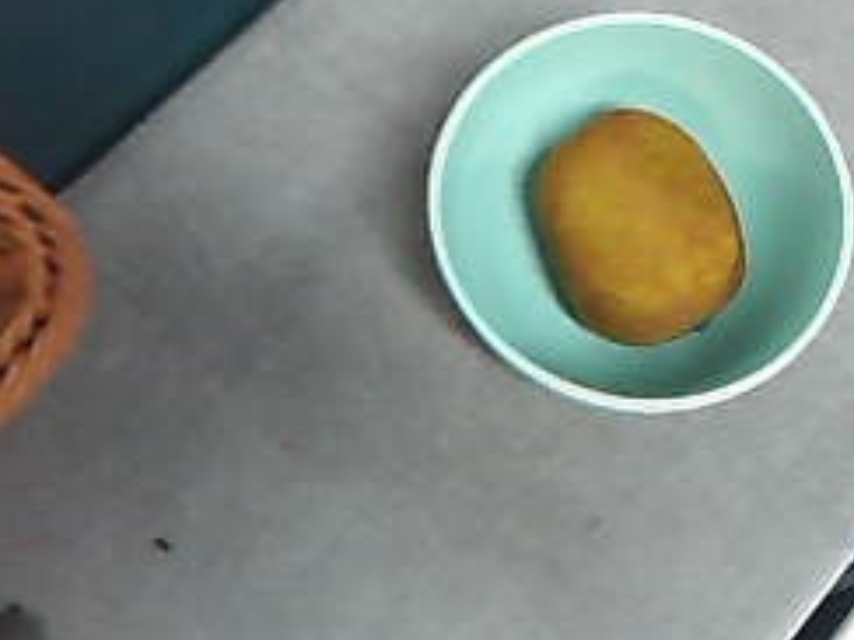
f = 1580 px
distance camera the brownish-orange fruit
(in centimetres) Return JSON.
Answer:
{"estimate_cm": 45}
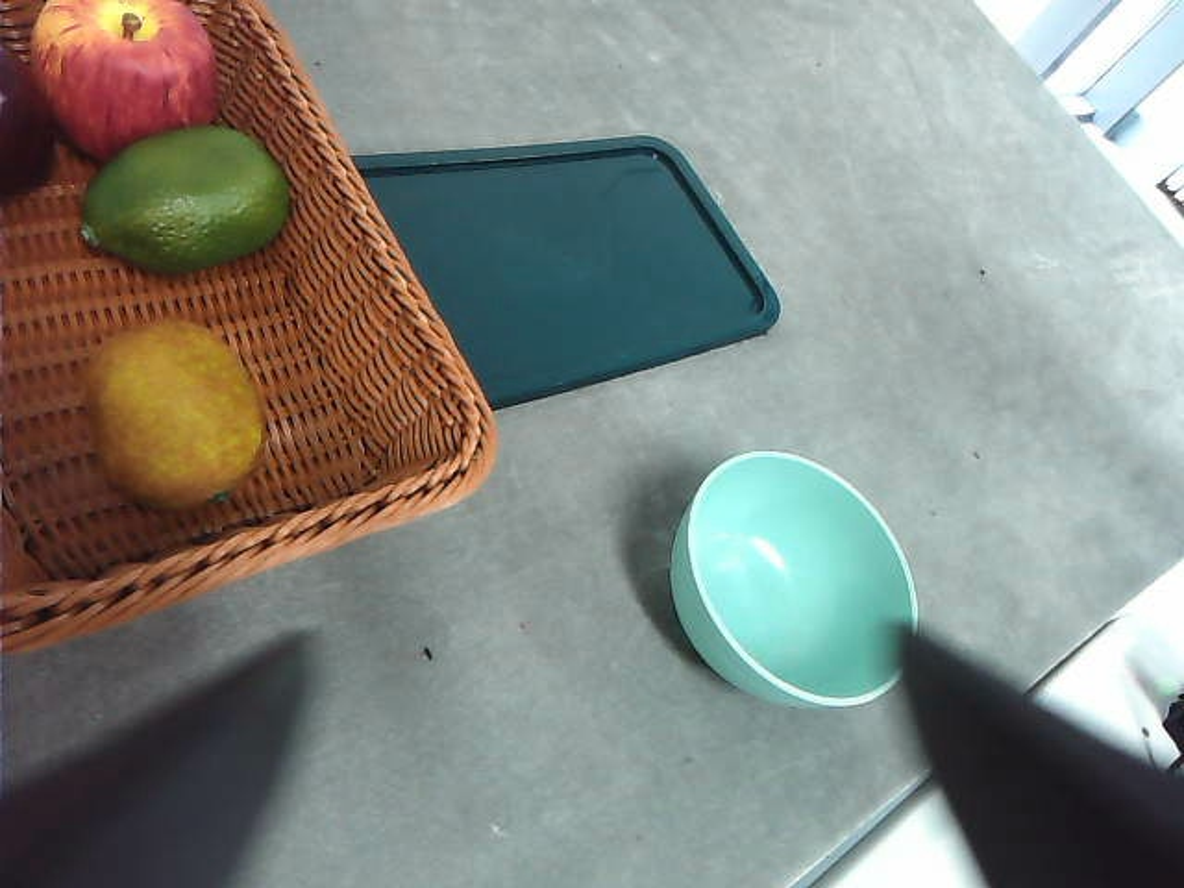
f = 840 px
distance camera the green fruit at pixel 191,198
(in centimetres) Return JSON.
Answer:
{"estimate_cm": 34}
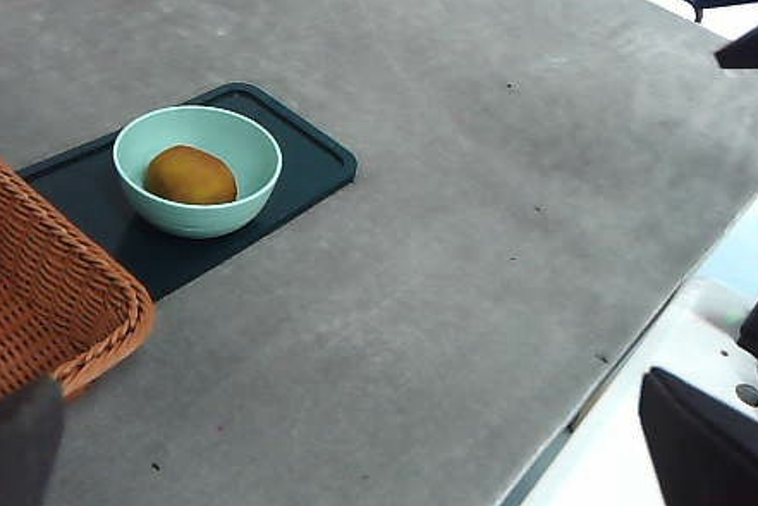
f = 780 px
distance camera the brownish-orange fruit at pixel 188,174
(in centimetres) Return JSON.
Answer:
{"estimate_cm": 57}
